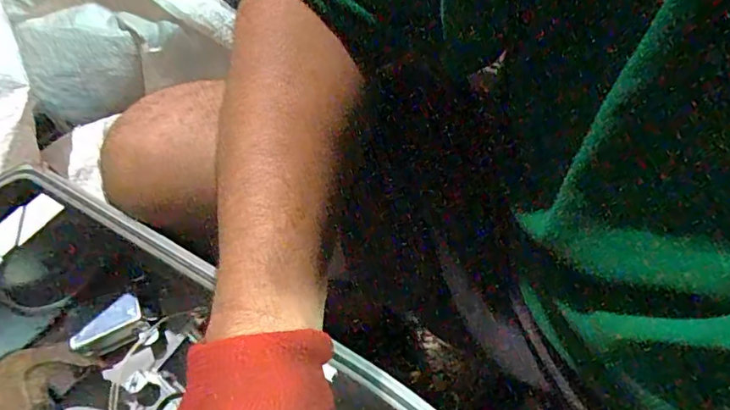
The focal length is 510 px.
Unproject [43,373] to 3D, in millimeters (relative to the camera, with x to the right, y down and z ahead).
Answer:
(-243, 128, 389)

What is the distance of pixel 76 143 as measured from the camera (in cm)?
54.5

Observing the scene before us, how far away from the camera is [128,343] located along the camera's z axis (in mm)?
417

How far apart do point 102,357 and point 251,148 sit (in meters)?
0.259

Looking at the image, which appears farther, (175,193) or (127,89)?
(127,89)

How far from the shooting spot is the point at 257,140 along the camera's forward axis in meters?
0.265

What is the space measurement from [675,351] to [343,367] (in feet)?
0.706

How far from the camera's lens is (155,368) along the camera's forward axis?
0.415 meters

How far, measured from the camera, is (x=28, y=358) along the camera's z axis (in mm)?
385

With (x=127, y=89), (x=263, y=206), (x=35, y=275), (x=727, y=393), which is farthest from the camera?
(x=127, y=89)

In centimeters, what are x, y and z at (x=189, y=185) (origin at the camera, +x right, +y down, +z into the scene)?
(-11.7, -1.3, 34.1)

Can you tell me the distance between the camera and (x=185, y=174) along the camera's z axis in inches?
13.36

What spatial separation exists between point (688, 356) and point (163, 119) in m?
0.374

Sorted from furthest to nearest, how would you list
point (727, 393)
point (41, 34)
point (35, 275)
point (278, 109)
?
point (41, 34) > point (35, 275) > point (727, 393) > point (278, 109)

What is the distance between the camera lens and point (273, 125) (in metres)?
0.268

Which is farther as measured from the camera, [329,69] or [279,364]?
[329,69]

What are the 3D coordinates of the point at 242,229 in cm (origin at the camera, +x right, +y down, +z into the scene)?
(-5.7, 1.2, 23.8)

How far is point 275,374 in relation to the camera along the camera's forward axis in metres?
0.190

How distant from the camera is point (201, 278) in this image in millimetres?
330

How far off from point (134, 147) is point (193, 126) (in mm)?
41

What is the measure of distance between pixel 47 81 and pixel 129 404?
0.395 m

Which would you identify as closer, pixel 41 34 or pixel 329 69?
pixel 329 69

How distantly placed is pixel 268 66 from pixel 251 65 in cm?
1.1
